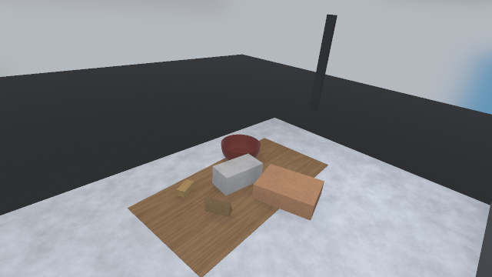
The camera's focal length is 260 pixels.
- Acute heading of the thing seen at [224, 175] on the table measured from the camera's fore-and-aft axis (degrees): 49°
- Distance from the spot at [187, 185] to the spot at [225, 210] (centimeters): 15.5 centimeters
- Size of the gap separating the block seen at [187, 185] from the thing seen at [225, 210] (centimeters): 7.7 centimeters
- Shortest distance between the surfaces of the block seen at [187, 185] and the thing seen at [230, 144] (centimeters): 17.5 centimeters
